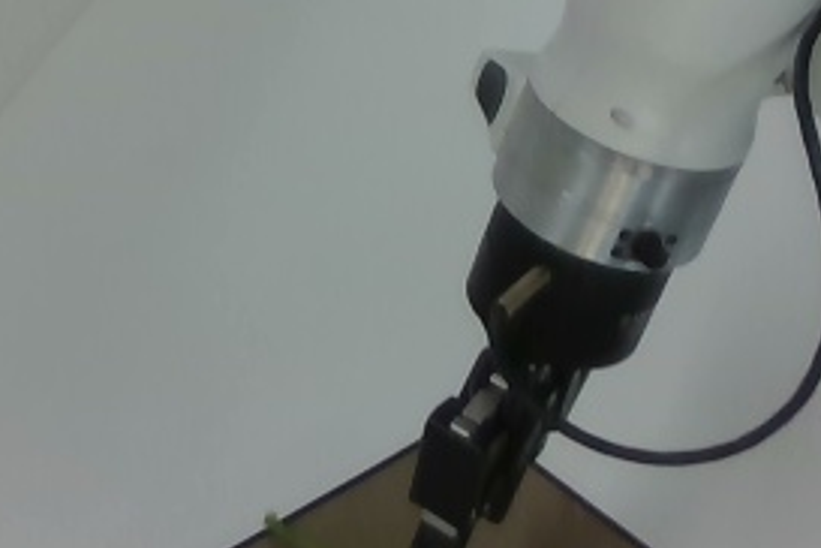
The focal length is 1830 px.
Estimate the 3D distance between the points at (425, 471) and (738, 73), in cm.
20.8
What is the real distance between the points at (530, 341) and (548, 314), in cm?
1.5
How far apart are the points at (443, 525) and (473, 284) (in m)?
0.112
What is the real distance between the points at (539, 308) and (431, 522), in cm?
12.3
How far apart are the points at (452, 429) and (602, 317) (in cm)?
7.3
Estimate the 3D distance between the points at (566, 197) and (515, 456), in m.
0.131
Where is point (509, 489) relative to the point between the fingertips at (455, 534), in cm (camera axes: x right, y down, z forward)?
2.5, -2.0, 0.2
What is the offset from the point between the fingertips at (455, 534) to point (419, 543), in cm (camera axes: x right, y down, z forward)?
-2.0, -0.2, -3.1
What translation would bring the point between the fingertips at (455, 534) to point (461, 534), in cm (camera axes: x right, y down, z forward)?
-0.2, -0.7, -3.7
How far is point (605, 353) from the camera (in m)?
0.724
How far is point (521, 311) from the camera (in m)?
0.720
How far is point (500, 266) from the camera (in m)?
0.723
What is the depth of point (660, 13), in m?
0.637
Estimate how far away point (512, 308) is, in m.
0.723
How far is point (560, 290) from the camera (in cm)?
70.7
